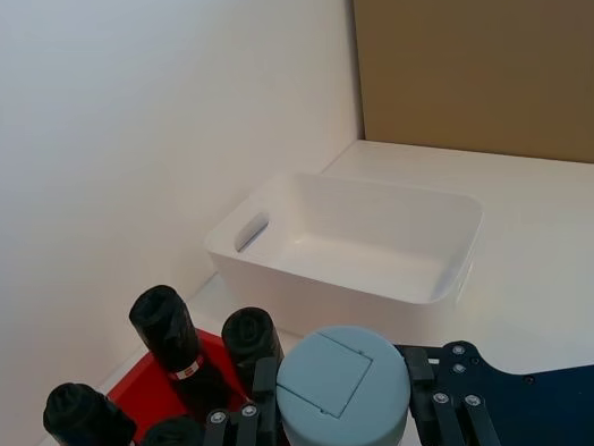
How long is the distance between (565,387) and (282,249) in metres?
0.511

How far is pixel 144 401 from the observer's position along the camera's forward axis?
460 millimetres

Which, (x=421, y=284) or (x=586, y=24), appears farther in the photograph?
(x=586, y=24)

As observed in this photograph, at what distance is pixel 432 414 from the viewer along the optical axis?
0.505 ft

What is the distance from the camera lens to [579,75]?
687 mm

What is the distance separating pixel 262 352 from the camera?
33.5 cm

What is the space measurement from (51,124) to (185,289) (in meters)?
0.281

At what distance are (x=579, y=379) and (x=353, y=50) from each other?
830mm

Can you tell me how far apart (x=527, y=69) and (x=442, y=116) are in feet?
0.559

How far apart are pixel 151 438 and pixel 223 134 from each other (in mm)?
441

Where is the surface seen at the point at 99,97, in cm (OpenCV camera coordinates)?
(-20.5, -13.1, 47.6)

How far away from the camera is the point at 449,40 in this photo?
769 millimetres

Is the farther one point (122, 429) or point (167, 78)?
point (167, 78)

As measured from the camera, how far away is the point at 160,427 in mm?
286

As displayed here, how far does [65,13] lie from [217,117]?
0.734 feet

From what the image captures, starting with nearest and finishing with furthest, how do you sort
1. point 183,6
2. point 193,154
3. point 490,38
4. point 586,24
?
point 183,6 < point 193,154 < point 586,24 < point 490,38

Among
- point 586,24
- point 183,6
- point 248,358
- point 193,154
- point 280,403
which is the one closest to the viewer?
point 280,403

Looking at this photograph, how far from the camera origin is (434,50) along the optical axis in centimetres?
79.2

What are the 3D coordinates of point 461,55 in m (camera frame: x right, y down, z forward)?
(0.291, -0.296, 0.770)

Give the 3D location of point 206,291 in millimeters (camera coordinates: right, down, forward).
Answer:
(-129, 98, 651)

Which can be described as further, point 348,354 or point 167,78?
point 167,78

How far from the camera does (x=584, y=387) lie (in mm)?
184

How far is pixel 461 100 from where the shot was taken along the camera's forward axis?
81.2 cm
